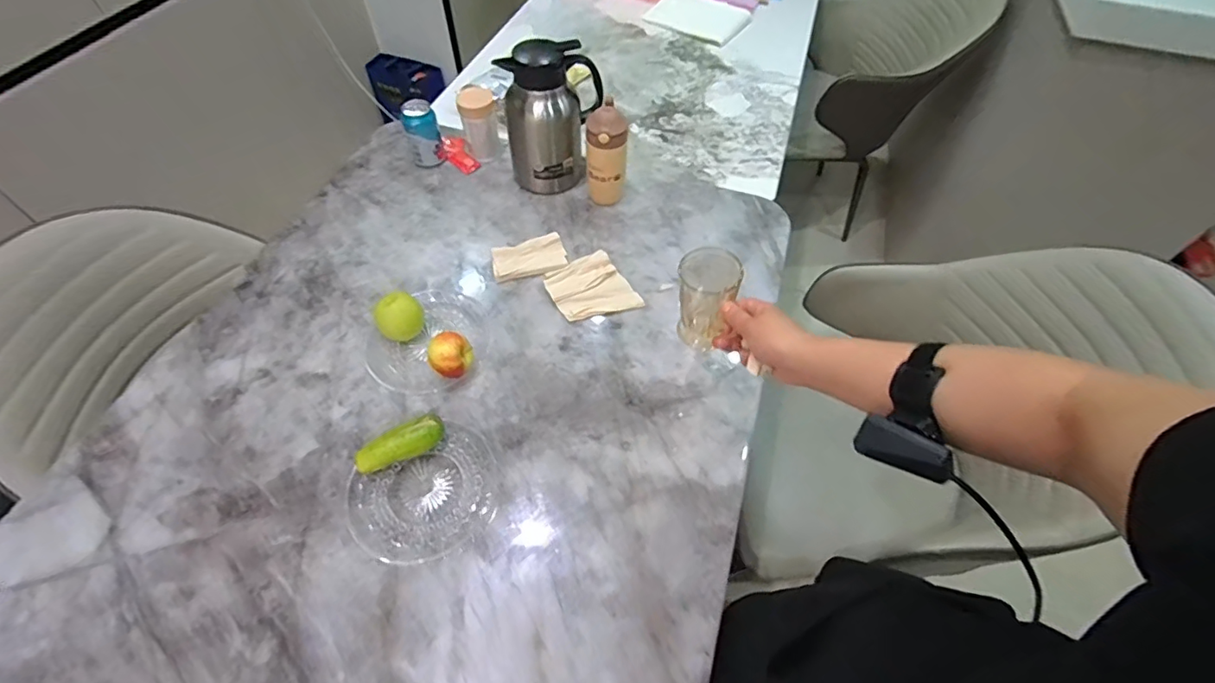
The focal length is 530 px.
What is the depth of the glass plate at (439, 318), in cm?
83.6
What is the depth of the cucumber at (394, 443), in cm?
72.5
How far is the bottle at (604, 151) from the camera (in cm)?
98.9
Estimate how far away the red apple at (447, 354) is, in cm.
79.6
